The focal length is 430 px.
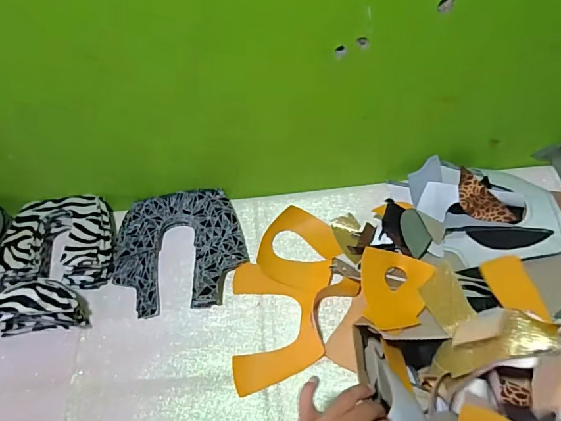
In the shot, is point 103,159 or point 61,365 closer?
point 61,365

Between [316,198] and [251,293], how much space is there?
7.51 inches

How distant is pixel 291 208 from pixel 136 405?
1.134 ft

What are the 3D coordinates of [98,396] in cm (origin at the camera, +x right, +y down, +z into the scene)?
(-24.2, 24.8, 57.2)

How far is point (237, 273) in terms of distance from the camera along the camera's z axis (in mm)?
635

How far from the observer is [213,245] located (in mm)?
640

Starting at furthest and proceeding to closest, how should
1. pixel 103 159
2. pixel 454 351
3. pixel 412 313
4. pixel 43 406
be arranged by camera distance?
pixel 103 159 > pixel 43 406 > pixel 412 313 > pixel 454 351

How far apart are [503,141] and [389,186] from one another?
0.173 meters

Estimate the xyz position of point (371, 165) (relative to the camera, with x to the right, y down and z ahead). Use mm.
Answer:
(144, -72, 691)

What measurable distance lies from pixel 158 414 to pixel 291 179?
386 mm

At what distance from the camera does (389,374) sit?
45.4 cm

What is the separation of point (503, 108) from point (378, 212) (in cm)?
21.5

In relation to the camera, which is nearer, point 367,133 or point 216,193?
point 367,133

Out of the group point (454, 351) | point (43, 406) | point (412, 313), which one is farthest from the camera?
point (43, 406)

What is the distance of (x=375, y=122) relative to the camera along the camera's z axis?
602 mm

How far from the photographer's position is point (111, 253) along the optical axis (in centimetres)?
64.6

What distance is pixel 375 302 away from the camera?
0.511m

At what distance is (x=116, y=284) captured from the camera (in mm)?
640

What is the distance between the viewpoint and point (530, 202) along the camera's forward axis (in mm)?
616

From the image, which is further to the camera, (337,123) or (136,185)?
(136,185)

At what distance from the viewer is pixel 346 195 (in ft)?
2.310

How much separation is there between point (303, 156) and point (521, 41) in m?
0.307

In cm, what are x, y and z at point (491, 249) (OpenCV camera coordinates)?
(28.3, 5.2, 58.5)
